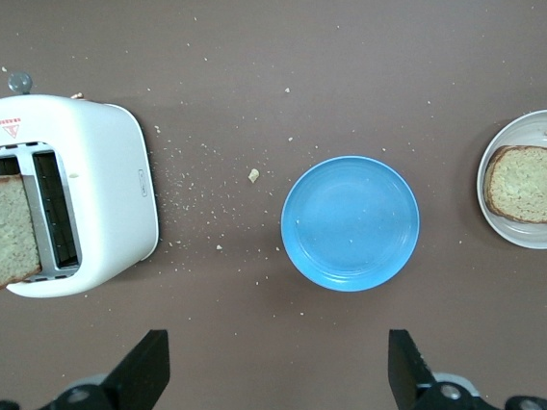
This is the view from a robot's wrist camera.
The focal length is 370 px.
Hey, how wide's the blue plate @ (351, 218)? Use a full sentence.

From the image, the width of the blue plate @ (351, 218) is estimated at 19.7 centimeters.

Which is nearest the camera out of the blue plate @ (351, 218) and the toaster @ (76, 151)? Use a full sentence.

From the camera's viewpoint, the closer of the blue plate @ (351, 218) and the toaster @ (76, 151) is the toaster.

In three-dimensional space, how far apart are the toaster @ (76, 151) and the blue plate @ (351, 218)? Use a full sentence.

The Euclidean distance from the toaster @ (76, 151) to the blue plate @ (351, 218) measures 35.6 centimeters.

